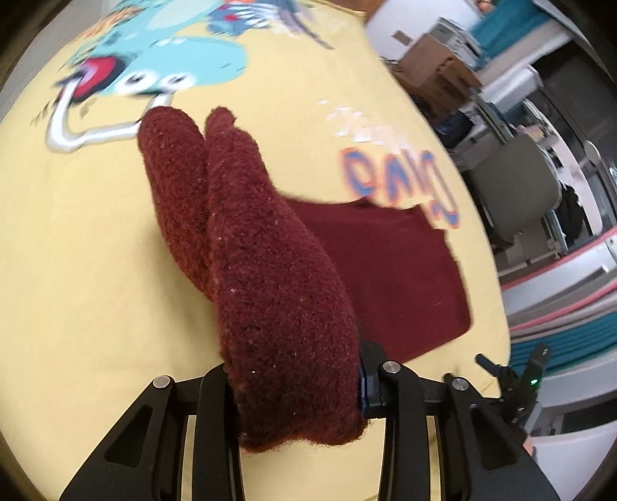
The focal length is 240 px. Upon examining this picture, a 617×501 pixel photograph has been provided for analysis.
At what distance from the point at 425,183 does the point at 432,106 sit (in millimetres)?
1450

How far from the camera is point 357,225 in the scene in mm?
312

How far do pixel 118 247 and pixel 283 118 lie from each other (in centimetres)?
31.3

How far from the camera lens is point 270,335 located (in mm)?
62

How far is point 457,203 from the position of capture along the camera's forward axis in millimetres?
547

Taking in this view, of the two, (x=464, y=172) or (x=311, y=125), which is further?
(x=464, y=172)

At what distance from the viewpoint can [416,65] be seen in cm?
117.9

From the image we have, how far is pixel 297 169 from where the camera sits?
0.319 m

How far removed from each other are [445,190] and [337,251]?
1.432 ft

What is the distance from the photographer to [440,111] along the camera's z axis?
54.90 inches

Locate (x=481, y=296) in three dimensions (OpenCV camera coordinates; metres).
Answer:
(0.406, 0.090, 0.462)

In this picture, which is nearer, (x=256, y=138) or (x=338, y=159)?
(x=256, y=138)

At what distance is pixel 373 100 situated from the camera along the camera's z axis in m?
0.547

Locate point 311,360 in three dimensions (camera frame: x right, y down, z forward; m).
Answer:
(0.000, 0.029, 0.064)

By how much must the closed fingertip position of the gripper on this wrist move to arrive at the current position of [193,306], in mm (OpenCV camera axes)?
(-115, 11, 79)

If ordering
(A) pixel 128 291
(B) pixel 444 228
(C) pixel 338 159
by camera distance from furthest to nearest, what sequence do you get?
(B) pixel 444 228 > (C) pixel 338 159 > (A) pixel 128 291

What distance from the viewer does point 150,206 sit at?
8.47 inches

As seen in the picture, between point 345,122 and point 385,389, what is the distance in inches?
18.81

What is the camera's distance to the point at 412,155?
1.682 ft

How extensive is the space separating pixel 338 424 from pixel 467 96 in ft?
6.609

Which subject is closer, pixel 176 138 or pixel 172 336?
pixel 176 138

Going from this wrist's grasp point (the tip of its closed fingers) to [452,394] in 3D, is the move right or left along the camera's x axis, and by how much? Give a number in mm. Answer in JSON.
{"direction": "right", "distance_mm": 44}

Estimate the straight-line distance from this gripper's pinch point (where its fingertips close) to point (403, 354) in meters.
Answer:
0.215

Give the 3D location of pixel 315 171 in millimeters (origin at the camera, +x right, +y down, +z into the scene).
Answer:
(5, -127, 332)

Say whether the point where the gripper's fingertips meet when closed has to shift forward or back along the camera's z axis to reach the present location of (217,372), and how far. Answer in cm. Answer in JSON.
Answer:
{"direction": "back", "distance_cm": 6.0}

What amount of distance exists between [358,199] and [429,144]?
47.0cm

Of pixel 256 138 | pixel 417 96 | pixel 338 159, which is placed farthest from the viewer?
pixel 417 96
